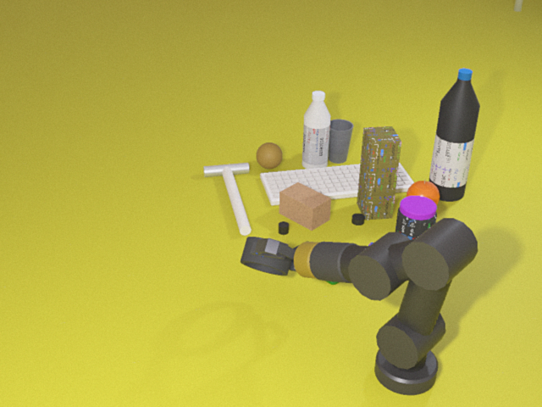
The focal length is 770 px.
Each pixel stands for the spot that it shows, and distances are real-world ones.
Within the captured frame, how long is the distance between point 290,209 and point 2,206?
0.66 meters

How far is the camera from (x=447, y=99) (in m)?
1.71

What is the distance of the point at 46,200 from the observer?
1.79 metres

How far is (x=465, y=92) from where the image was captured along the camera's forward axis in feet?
5.55

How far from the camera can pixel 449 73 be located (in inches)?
97.51

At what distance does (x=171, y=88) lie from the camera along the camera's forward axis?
7.671 feet

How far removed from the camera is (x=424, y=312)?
1212mm

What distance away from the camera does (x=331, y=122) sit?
1.95 metres

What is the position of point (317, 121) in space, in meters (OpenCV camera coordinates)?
(0.112, -0.197, 1.860)

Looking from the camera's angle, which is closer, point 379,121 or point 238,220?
point 238,220

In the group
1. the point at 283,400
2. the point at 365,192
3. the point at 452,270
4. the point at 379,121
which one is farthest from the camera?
the point at 379,121

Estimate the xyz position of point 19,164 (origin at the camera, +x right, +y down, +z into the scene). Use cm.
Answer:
(-63.1, -9.9, 193.4)

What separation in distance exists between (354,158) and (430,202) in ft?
1.34

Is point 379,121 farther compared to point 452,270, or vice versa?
point 379,121

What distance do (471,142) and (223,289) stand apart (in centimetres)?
66.8

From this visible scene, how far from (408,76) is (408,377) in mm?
1371

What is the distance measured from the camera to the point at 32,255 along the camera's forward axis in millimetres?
1610
